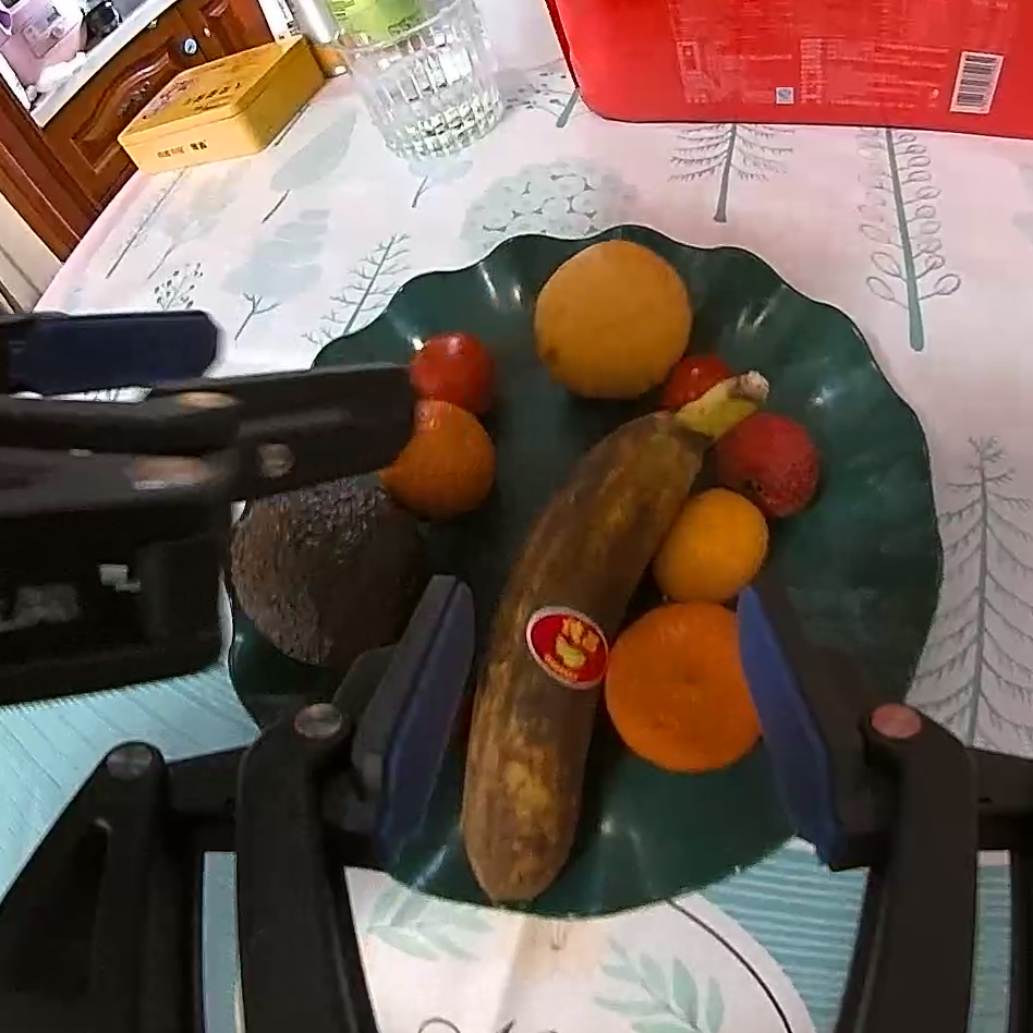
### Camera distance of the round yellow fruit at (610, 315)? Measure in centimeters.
Approximately 20.8 cm

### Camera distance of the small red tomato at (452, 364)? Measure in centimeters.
Approximately 23.4 cm

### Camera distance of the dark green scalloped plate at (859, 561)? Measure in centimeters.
Approximately 18.6 cm

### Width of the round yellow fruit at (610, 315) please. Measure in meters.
Approximately 0.050 m

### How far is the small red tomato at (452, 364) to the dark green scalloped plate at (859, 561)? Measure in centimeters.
Approximately 15.2 cm

